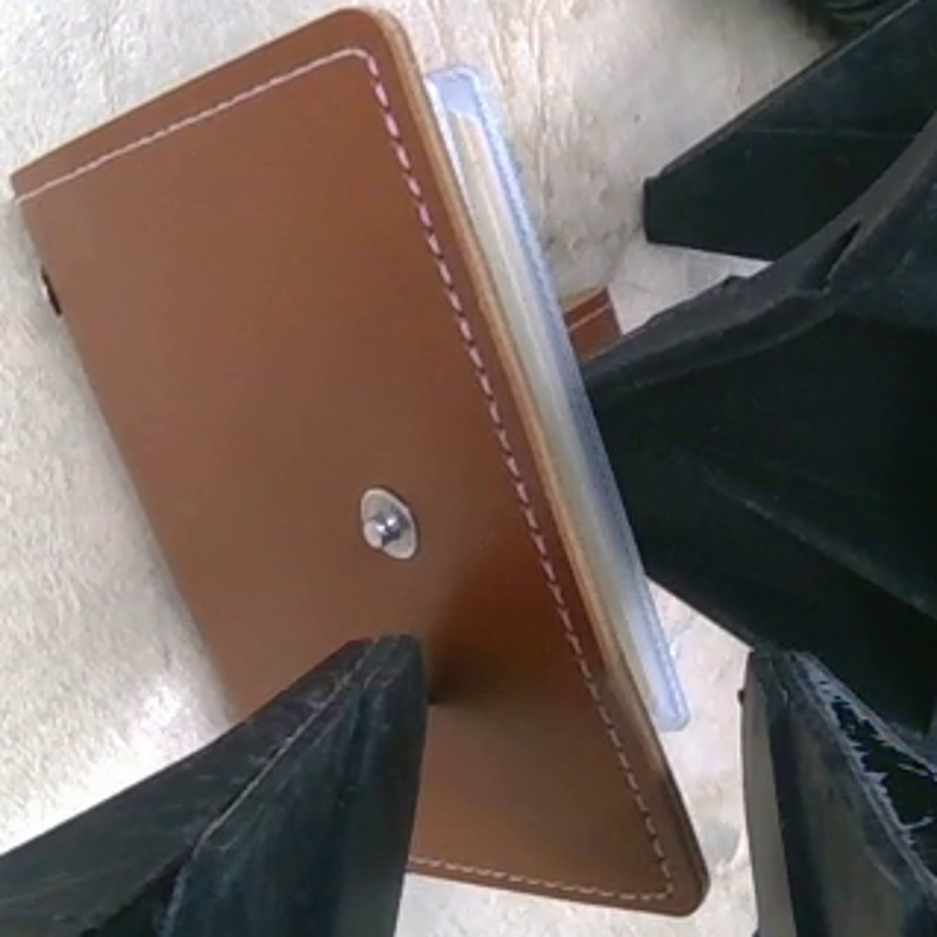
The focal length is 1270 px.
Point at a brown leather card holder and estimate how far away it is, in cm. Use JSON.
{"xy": [277, 301], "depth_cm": 13.9}
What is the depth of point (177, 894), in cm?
7.6
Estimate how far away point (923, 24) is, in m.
0.202
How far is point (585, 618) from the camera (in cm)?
13.4
